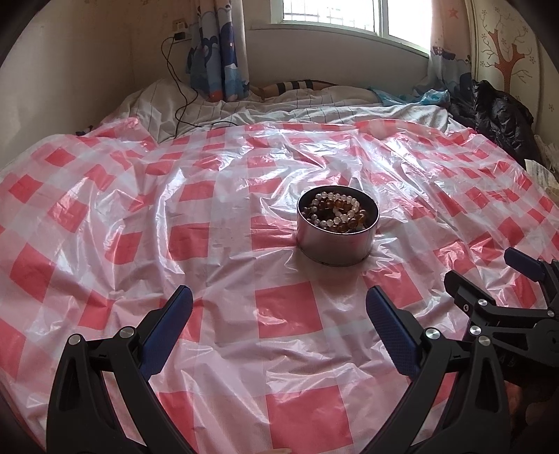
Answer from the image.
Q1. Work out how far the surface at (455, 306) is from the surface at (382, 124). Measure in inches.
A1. It comes to 23.2 inches.

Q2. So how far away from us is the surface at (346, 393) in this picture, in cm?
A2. Its depth is about 12.4 centimetres.

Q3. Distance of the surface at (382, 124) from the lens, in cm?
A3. Its depth is about 56.5 centimetres.

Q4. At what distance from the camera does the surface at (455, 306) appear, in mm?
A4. Its depth is about 161 millimetres.

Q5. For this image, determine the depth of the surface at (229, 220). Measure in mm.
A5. 284 millimetres, roughly.

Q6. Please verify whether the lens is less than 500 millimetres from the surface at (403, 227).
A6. Yes

